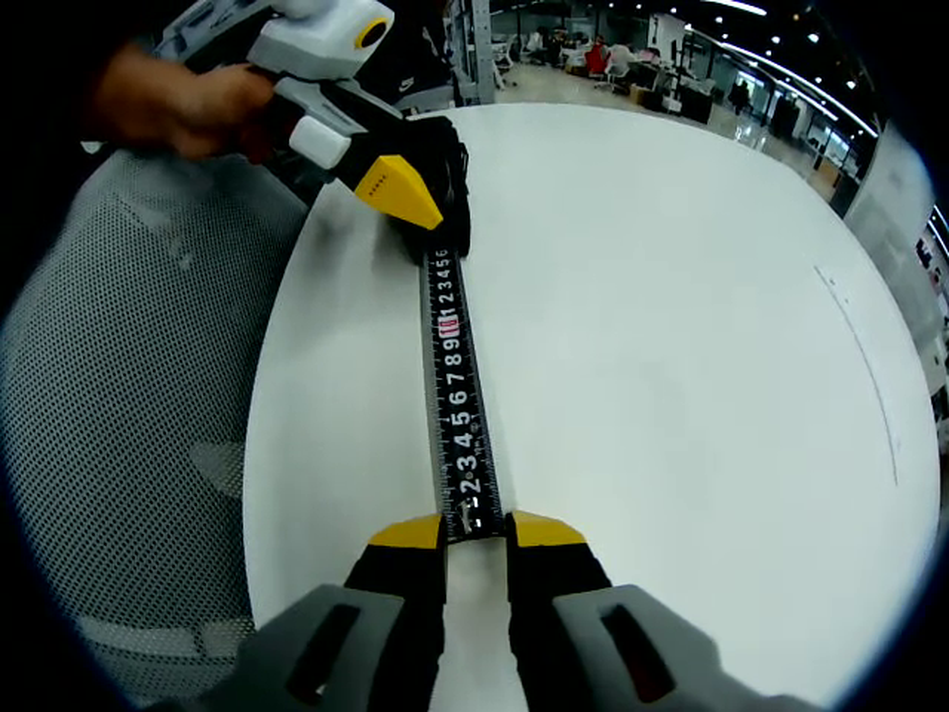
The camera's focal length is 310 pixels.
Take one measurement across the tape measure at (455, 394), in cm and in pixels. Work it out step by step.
Actual span: about 2.3 cm
Edges: (428, 399), (479, 390)
Span in pixels = sqrt((479 - 428)^2 + (399 - 390)^2) = 52 px
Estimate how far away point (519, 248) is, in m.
0.20
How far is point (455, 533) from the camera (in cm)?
10.5
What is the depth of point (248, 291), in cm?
20.6
